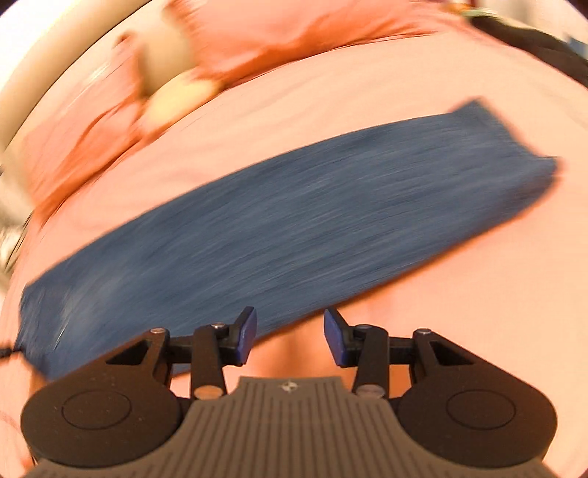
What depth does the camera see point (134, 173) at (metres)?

0.518m

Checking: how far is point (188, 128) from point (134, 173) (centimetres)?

15.7cm

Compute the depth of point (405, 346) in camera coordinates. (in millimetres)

86mm

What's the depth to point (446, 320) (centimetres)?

18.3cm

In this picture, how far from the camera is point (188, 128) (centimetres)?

52.8cm

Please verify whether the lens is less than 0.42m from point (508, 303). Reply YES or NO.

YES

